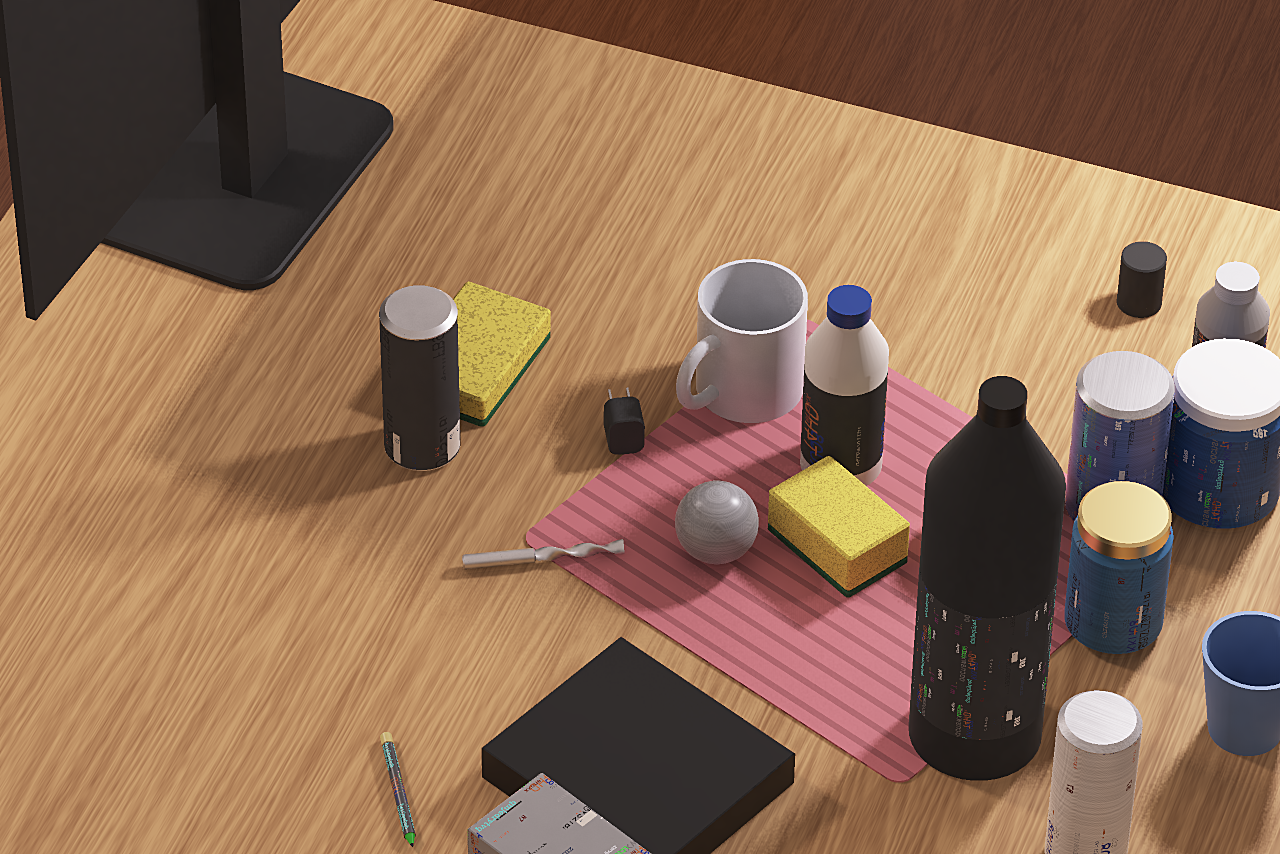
### Taking 2 m as the threshold, is the pen at <398, 787> beyond it from the camera? Return a boolean.
true

### Distance of the point at <401, 72> from the lens in meters?
3.77 m

### I want to know how far the cup at <1243, 682> is from the camera. Report lengths in meters.
3.31 m

